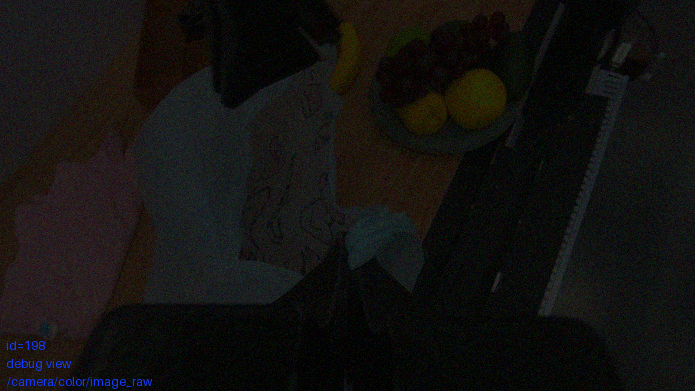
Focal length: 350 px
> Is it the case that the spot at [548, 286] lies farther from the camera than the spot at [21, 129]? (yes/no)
no
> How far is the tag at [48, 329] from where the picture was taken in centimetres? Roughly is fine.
47
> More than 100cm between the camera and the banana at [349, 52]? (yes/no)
no
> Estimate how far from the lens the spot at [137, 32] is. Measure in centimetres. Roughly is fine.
73
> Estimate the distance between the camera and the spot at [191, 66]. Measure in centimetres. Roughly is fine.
63
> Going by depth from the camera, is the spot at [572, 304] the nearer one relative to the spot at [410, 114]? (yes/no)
yes
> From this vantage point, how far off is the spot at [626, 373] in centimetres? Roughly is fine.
37
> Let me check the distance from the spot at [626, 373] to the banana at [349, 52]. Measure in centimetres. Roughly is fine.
55
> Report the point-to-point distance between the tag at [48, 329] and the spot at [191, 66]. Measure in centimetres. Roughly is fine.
46
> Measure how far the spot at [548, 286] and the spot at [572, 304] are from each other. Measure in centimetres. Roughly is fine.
3
